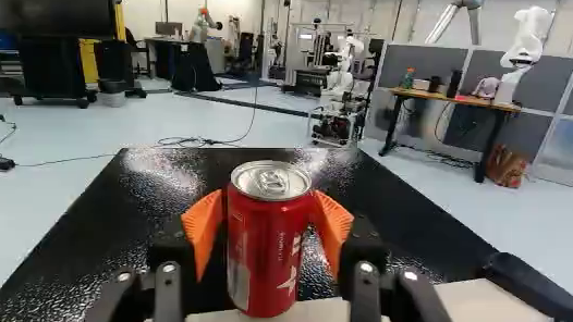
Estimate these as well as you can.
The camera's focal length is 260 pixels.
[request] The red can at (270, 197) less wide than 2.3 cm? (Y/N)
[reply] N
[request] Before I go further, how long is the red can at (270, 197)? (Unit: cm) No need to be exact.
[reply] 11 cm
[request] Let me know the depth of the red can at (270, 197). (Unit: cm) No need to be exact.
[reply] 15 cm
